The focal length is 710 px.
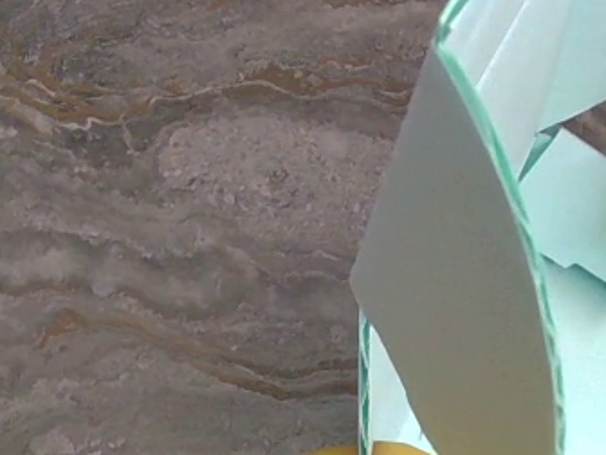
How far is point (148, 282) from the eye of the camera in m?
0.220

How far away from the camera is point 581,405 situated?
0.775 feet

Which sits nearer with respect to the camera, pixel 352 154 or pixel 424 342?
pixel 424 342

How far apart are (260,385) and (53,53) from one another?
13.3 cm

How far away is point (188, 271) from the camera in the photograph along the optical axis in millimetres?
225

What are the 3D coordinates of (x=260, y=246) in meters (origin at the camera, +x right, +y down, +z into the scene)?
(-0.014, 0.006, 0.236)

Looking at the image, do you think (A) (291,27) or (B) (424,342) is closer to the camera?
(B) (424,342)

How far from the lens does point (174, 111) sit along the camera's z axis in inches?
9.84

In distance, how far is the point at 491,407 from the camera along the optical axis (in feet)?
0.208

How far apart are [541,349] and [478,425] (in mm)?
15

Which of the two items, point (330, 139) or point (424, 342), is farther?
point (330, 139)

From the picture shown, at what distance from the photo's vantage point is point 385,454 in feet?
0.280

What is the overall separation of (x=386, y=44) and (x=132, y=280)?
0.486 feet

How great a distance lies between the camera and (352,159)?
26.3 centimetres

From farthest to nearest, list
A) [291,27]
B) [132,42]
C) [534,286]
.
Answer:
[291,27] → [132,42] → [534,286]

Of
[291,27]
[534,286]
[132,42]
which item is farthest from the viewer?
[291,27]

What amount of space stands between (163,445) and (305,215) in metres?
0.089

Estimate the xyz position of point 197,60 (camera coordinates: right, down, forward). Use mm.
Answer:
(-38, -61, 263)

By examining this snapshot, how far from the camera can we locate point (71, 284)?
21.3 cm

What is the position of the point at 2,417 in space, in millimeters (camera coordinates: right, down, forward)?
(-79, 50, 192)

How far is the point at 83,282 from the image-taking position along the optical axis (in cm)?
21.4

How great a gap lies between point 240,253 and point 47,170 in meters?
0.065

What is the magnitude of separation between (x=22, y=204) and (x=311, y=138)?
10.1 cm
